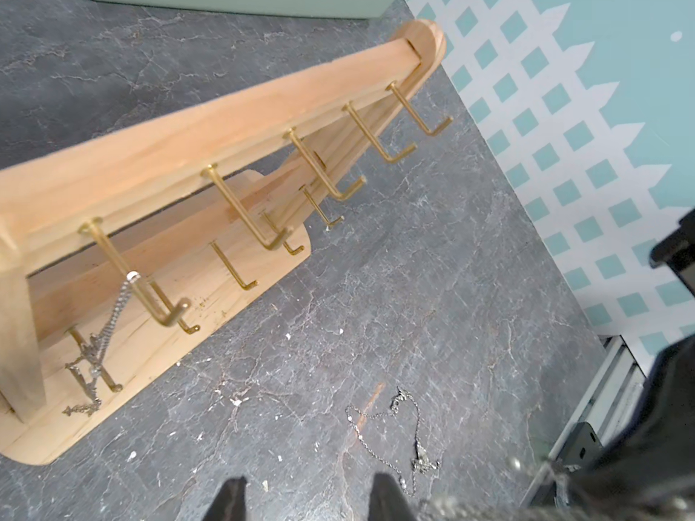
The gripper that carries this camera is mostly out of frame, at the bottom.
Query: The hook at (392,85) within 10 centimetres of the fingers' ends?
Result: No
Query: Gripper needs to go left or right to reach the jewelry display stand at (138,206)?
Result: left
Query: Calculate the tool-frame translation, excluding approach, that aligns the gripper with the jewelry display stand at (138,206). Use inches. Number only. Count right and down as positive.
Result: -1.9, -2.1
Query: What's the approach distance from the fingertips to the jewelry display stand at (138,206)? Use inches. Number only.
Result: 1.9
